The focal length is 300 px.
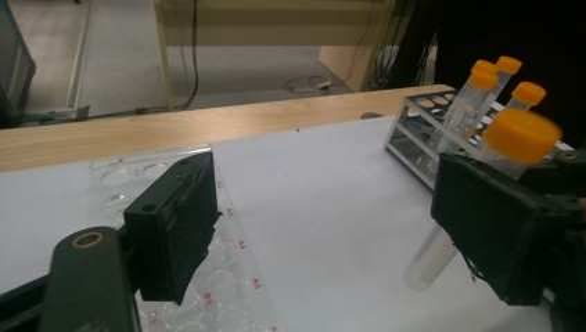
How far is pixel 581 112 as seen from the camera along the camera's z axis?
2.904ft

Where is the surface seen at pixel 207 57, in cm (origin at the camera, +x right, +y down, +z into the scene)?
(-59.8, -75.7, 209.0)

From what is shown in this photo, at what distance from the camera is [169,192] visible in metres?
0.07

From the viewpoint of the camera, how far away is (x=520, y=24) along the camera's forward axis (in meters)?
1.00

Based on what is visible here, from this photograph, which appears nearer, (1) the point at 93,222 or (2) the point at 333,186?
(1) the point at 93,222

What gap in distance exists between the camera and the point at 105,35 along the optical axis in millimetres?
2159

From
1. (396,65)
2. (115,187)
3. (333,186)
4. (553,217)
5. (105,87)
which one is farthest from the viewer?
(105,87)

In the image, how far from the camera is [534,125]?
0.11 metres

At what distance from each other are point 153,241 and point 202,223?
0.77 inches

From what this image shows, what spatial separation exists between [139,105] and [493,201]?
1.75 m

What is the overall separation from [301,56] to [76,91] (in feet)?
4.92

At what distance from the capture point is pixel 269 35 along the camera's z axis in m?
1.47

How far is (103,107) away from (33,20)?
4.461ft

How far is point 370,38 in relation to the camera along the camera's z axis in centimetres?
166.2

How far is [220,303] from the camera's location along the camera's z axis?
0.469 feet

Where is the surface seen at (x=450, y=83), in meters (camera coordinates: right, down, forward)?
(0.703, -0.367, 1.332)

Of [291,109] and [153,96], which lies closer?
[291,109]

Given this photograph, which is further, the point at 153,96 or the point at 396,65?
the point at 153,96

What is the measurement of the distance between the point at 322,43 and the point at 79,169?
1.51m

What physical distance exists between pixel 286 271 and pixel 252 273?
85mm

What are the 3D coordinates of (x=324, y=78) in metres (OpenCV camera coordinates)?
(0.222, -0.612, 2.094)

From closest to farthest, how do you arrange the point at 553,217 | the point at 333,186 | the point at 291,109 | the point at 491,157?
the point at 553,217 → the point at 491,157 → the point at 333,186 → the point at 291,109

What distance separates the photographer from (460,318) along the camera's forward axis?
226 mm
